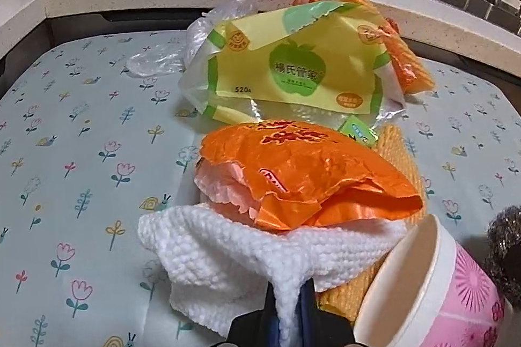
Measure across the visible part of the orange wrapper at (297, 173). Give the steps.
Actual span ≈ 9.2 cm
Edges: (196, 183), (389, 164)
Span in pixels = √((389 - 196)² + (183 - 164)²) = 194 px
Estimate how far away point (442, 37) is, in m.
0.377
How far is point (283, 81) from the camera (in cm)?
23.9
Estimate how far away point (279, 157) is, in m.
0.143
